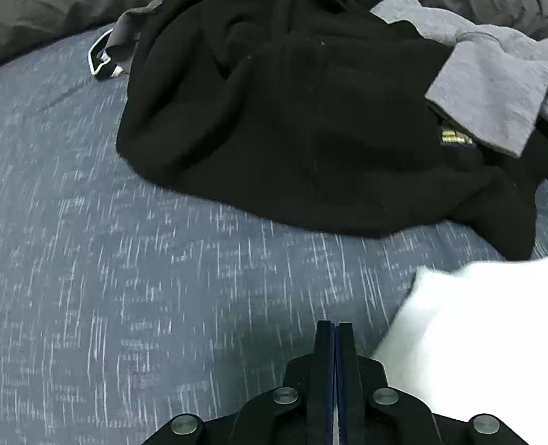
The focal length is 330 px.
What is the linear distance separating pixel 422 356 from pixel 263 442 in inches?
3.95

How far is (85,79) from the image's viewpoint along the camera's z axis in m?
0.29

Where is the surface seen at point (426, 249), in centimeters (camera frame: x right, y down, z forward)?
(8.9, 1.5, 17.7)

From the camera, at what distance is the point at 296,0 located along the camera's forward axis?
8.36 inches

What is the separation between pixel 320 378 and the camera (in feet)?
0.28

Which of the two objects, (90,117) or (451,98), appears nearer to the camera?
(451,98)

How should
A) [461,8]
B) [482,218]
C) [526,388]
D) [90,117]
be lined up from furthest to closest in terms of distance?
[461,8] > [90,117] > [482,218] > [526,388]

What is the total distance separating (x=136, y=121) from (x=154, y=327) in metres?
0.13

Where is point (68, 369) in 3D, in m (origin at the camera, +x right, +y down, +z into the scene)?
(-0.107, 0.069, 0.128)

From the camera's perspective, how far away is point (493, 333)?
133 mm

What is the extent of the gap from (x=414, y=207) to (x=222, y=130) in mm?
120

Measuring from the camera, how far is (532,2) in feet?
1.19

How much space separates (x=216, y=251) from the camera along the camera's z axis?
0.17 meters

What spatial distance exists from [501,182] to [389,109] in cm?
8.7

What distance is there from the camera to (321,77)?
180 millimetres

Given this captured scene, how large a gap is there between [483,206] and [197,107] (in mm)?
190

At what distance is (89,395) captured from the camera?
12.2 cm

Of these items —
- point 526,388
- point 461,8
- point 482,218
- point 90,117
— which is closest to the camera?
point 526,388

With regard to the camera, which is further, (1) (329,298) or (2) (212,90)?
(2) (212,90)

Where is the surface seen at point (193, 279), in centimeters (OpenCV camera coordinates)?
(-4.2, 2.8, 16.1)

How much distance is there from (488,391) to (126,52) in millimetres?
396

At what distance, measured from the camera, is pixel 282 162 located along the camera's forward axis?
7.26 inches

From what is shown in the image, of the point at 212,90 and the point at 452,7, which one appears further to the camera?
the point at 452,7
